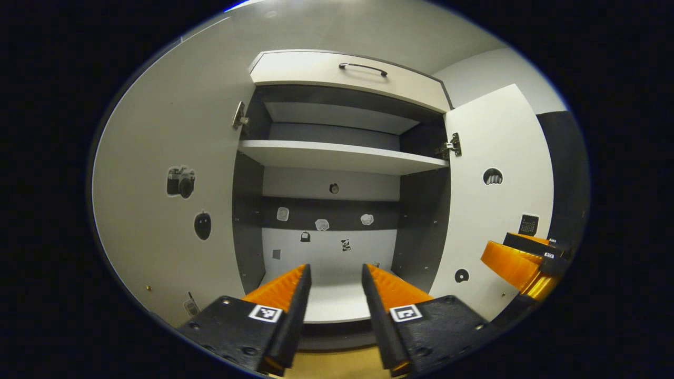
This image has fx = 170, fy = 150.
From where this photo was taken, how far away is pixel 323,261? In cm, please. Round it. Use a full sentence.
Along the camera's viewing axis, pixel 323,261 is 52 centimeters out.

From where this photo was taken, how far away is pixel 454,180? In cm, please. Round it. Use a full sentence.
Along the camera's viewing axis, pixel 454,180 is 32 centimeters out.

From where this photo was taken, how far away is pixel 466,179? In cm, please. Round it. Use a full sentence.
Along the camera's viewing axis, pixel 466,179 is 28 centimeters out.

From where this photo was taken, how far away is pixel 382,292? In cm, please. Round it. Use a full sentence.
Along the camera's viewing axis, pixel 382,292 is 9 centimeters out.

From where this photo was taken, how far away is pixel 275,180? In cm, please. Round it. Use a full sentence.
Along the camera's viewing axis, pixel 275,180 is 51 centimeters out.

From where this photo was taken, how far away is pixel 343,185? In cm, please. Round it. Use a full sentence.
Along the camera's viewing axis, pixel 343,185 is 53 centimeters out.

